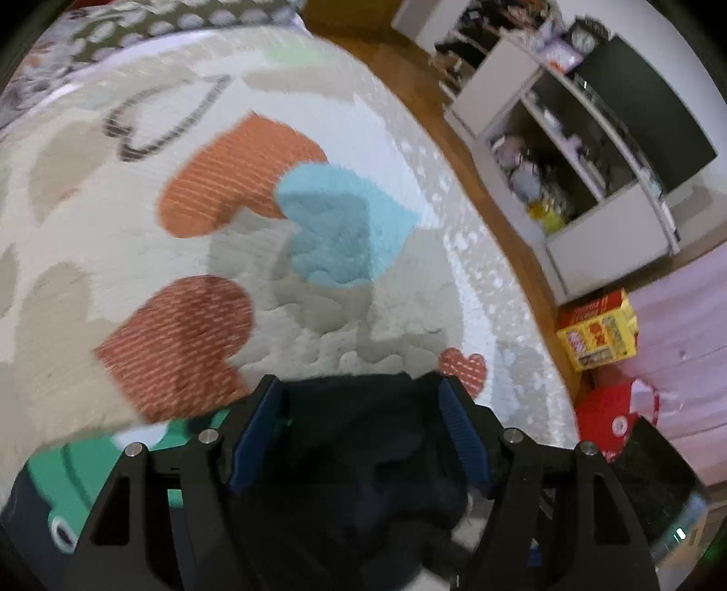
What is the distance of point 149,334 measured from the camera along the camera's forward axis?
114 mm

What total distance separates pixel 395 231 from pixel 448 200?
0.253 feet

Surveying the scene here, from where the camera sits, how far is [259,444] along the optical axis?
8.0 centimetres

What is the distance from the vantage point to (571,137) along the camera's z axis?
2.582 feet

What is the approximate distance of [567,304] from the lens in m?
1.041

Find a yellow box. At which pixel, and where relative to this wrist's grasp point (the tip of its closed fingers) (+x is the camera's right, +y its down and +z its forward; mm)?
[595, 332], offset (934, 73, 685)

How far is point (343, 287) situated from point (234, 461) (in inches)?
4.37

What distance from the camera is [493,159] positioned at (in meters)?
1.099

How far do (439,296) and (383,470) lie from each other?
0.113 metres

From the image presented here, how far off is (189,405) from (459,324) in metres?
0.168

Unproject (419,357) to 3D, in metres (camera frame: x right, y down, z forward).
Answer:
(0.034, 0.031, 0.161)

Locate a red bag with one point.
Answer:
[614, 418]

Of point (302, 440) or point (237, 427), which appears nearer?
point (237, 427)

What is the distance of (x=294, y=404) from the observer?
12.8 cm

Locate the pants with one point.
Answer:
(359, 455)

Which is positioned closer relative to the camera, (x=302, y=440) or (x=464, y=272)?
(x=302, y=440)

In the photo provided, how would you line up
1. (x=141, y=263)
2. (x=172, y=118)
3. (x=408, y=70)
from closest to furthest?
(x=141, y=263) → (x=172, y=118) → (x=408, y=70)

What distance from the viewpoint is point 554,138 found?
763mm

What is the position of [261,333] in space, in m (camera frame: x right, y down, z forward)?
(-0.050, 0.014, 0.134)

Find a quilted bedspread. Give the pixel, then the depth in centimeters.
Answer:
(318,282), 15.3 centimeters

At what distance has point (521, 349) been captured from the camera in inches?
7.98
